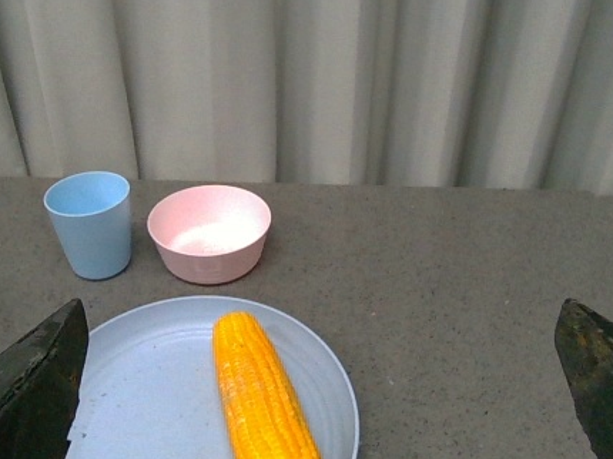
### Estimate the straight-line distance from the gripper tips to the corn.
28.2 centimeters

